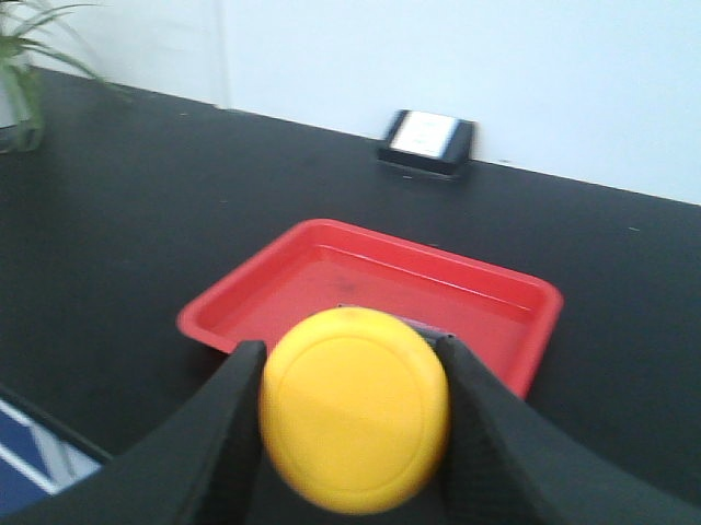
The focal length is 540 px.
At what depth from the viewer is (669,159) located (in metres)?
0.811

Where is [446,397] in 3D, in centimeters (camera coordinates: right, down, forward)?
(1.9, 2.9, 10.4)

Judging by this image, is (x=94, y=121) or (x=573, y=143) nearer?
(x=573, y=143)

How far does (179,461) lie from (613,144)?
901mm

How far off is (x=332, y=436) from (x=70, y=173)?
957 mm

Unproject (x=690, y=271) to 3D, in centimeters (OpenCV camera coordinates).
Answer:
(41.9, 3.3, 66.9)

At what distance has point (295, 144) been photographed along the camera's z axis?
103.3 cm

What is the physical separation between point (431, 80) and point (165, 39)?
2.098 ft

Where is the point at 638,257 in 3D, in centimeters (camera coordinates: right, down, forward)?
(36.8, 1.6, 69.5)

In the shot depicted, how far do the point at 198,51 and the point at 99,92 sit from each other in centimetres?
31.5

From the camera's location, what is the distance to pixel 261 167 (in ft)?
3.082

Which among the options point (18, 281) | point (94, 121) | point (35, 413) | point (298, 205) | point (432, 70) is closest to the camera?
point (35, 413)

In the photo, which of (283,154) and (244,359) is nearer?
(244,359)

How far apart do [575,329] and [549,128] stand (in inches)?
16.66

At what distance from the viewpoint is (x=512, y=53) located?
0.855 m

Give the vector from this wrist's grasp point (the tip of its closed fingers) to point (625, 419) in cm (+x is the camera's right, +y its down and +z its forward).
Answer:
(24.1, 12.2, 35.5)

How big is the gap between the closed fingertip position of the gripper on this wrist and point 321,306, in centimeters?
48.5

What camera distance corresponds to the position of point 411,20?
2.997 feet

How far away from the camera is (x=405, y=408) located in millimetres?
103

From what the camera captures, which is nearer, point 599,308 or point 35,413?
point 35,413

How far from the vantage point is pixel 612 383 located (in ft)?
1.670

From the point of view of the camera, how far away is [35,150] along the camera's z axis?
3.331ft

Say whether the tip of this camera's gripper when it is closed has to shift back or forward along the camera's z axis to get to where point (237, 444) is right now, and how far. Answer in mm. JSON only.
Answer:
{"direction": "back", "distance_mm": 31}

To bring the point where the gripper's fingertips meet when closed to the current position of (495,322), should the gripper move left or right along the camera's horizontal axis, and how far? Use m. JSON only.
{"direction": "right", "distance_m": 0.157}

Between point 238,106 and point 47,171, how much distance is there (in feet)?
1.384

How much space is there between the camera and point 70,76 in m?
1.447

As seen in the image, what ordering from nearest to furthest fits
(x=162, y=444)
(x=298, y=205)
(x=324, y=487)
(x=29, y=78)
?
(x=162, y=444)
(x=324, y=487)
(x=298, y=205)
(x=29, y=78)
